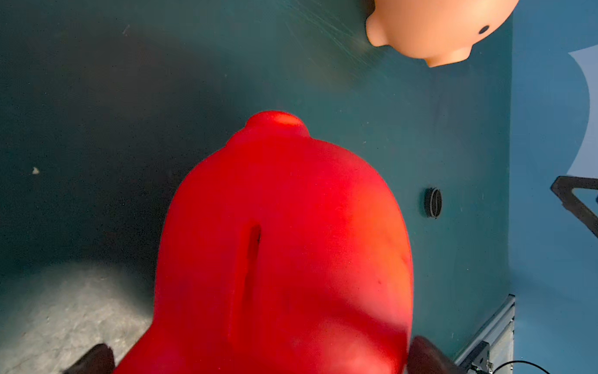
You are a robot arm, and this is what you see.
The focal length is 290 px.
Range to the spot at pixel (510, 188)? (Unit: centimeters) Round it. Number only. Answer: 63
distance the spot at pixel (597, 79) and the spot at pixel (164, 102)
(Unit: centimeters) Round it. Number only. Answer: 72
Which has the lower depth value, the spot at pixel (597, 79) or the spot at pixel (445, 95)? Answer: spot at pixel (445, 95)
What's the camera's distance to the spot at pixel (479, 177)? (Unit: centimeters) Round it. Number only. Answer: 50
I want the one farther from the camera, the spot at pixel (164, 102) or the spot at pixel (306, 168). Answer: spot at pixel (164, 102)
